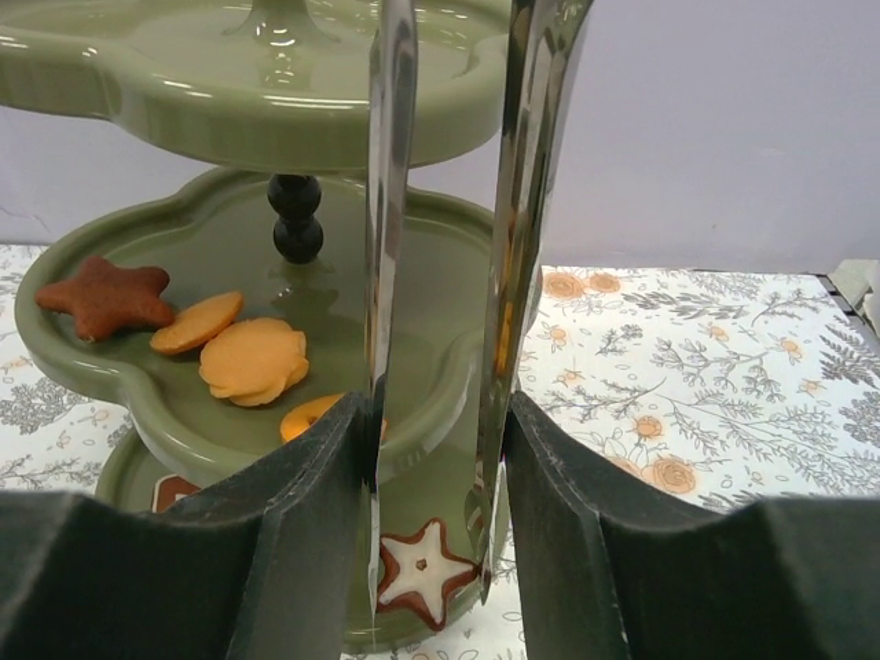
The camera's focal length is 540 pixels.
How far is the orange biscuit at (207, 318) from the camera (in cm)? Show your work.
True size: about 4.1 cm
Edges: (157, 350), (243, 296)
Apparent size = sqrt((243 - 157)^2 + (350 - 296)^2) = 102 px
Depth = focal length * true size / apparent size = 540 * 4.1 / 102 = 21.7 cm
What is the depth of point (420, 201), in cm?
32.7
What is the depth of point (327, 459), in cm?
9.4
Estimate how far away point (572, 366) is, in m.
0.423
